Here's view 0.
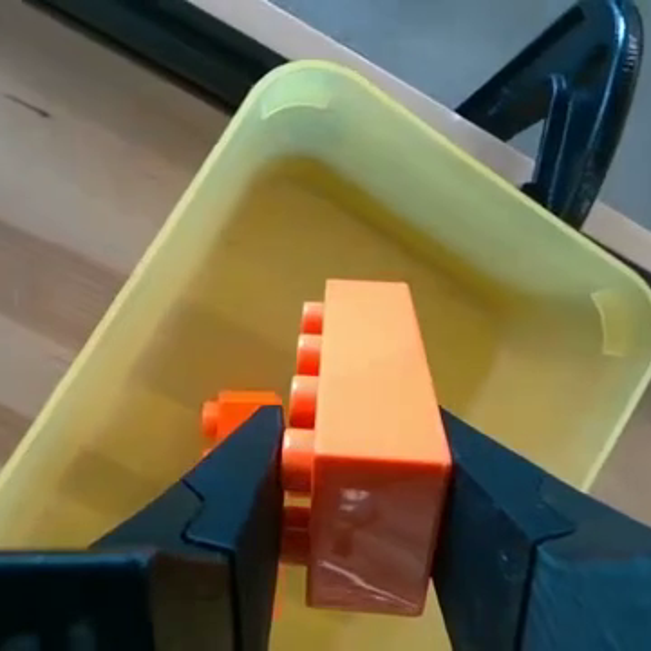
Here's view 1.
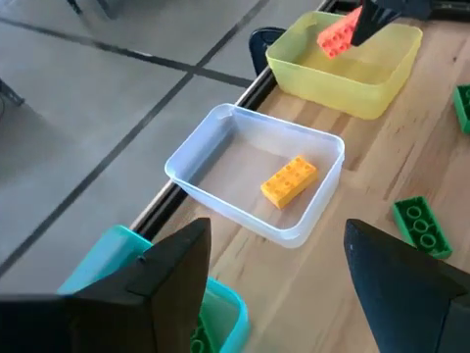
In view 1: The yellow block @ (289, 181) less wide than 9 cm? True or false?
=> true
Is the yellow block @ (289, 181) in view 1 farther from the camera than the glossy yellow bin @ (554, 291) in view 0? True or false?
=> true
